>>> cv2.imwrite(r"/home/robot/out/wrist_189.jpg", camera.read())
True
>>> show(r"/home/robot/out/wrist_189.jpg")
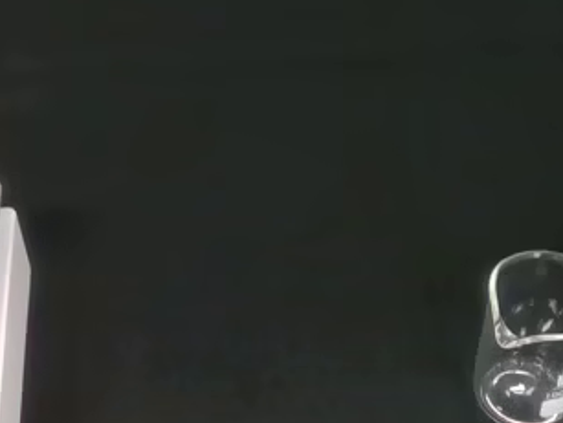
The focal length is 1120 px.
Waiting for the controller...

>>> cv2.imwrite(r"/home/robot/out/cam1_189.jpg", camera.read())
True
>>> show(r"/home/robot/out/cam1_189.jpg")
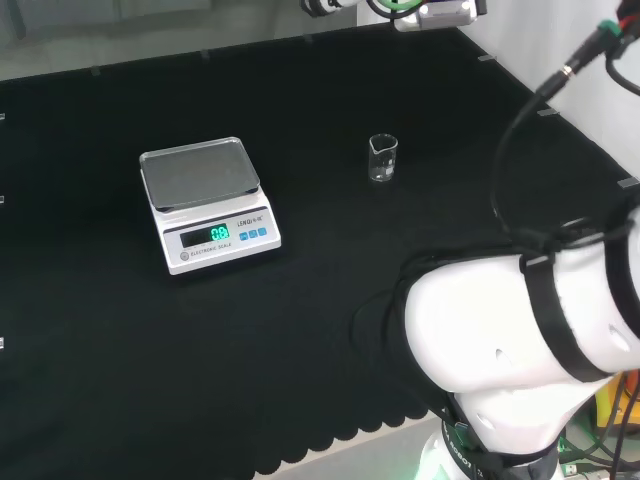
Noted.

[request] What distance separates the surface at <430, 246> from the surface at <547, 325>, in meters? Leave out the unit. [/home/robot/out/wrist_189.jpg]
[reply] 0.096
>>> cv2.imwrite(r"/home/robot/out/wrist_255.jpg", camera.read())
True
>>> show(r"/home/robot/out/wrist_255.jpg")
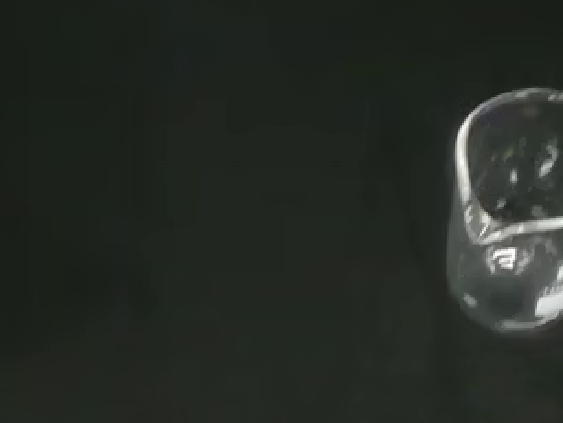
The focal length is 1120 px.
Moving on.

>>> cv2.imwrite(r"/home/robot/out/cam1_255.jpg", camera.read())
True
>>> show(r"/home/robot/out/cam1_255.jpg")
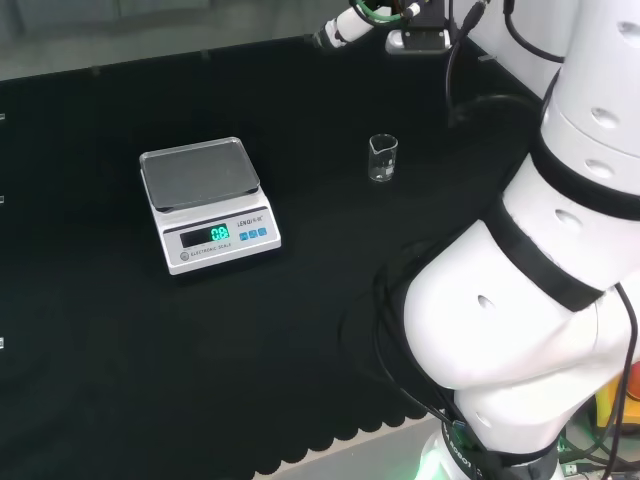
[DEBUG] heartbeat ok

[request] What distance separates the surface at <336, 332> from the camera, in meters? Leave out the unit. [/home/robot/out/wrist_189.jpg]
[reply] 0.594
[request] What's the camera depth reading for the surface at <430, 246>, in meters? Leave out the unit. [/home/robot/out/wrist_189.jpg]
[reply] 0.639
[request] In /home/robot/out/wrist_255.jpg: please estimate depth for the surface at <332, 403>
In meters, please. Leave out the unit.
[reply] 0.402
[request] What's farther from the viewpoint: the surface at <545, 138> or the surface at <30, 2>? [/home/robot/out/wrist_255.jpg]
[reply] surface at <30, 2>
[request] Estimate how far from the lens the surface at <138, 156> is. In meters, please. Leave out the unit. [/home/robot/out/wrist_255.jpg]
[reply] 0.464
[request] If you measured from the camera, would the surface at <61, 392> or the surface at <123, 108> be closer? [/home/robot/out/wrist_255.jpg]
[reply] surface at <61, 392>
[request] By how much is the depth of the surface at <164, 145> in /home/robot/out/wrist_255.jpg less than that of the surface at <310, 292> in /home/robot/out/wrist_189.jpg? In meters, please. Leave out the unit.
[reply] 0.148
